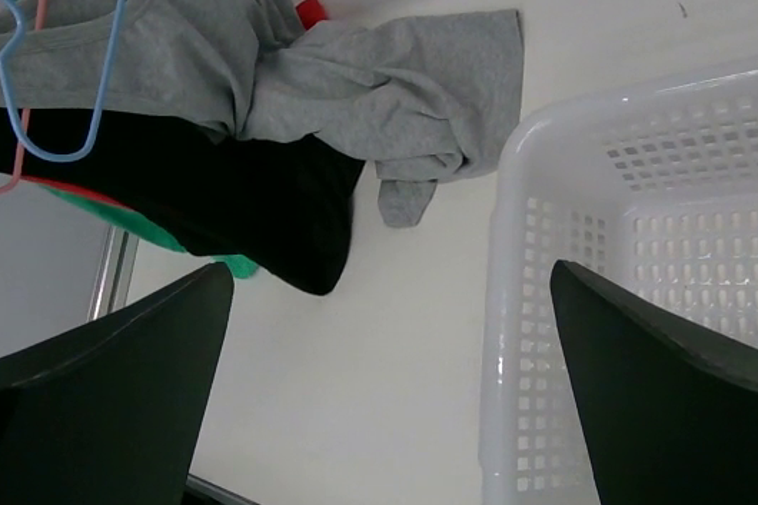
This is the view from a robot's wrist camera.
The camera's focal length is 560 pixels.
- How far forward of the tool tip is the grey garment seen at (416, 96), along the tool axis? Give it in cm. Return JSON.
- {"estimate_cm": 30.1}
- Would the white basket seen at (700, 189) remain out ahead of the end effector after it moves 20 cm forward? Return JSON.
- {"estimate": false}
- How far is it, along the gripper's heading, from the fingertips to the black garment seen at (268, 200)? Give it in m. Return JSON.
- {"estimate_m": 0.263}
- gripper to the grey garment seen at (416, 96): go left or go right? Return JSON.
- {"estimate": "right"}
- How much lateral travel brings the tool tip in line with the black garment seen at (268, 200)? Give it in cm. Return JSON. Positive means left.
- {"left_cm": 12.0}
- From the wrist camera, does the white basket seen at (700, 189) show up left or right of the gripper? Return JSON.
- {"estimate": "right"}
